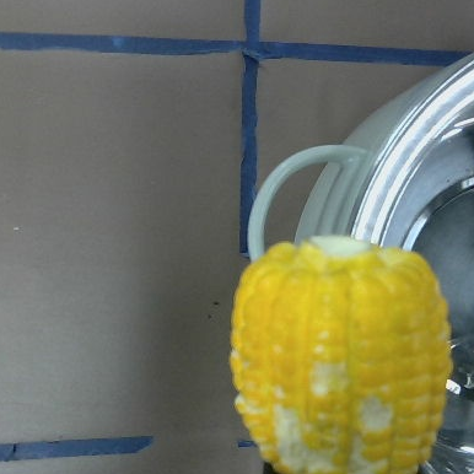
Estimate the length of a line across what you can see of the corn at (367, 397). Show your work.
Physical size ~ 5.0 cm
Edges: (236, 397), (445, 397)
Apparent size = 445 - 236 = 209 px
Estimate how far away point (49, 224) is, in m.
0.33
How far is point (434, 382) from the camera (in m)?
0.13
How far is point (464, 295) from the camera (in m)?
0.35
